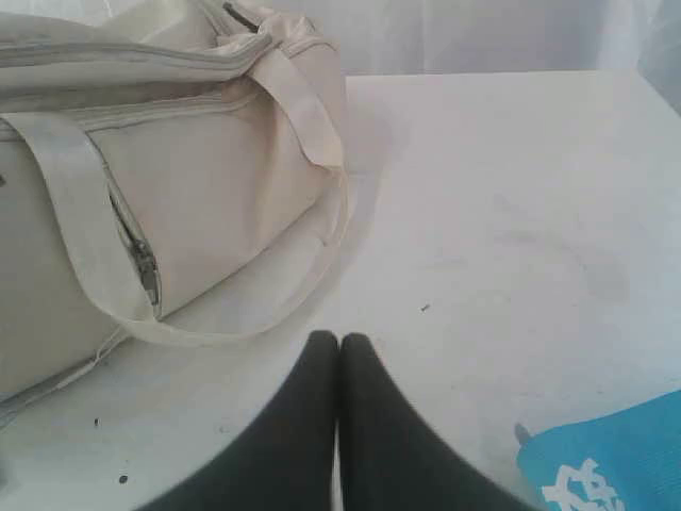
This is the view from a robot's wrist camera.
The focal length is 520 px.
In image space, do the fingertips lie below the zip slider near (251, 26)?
Yes.
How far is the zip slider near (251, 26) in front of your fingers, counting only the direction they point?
11.0 in.
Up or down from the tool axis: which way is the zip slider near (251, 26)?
Up.
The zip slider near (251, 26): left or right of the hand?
Left.
